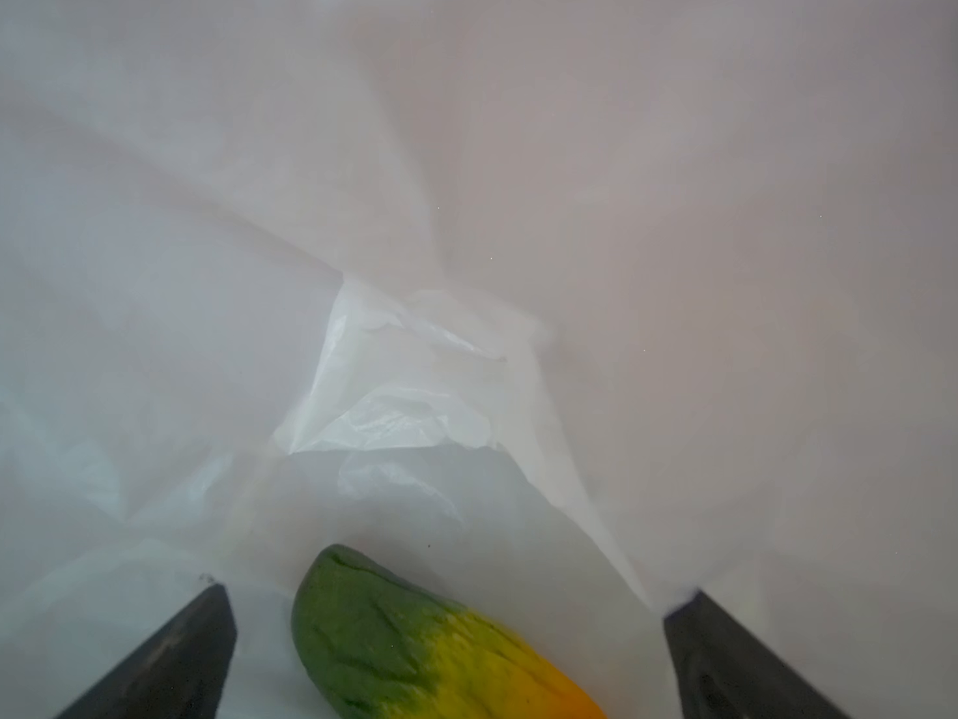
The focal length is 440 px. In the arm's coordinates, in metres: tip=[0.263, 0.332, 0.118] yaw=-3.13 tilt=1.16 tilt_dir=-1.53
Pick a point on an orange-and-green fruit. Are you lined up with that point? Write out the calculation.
Orange-and-green fruit: at (426, 668)
Spot straight below the gripper: (452, 650)
Offset right in the image ≈ -0.008 m
Offset up in the image ≈ -0.004 m
Image right, in the arm's axes = (cos(yaw), sin(yaw)) = (cos(-3.13), sin(-3.13)) = (-1.000, -0.012)
Image up, in the arm's axes = (-sin(yaw), cos(yaw)) = (0.012, -1.000)
Move = offset right · image right + offset up · image up = -0.008 · (-1.000, -0.012) + (-0.004) · (0.012, -1.000) = (0.008, 0.004) m
Goal = tip + move = (0.263, 0.332) + (0.008, 0.004) = (0.271, 0.336) m
Length of the move = √(0.008² + 0.004²) = 0.009 m
Lined up (within 0.02 m)? 0.009 < 0.02, so yes
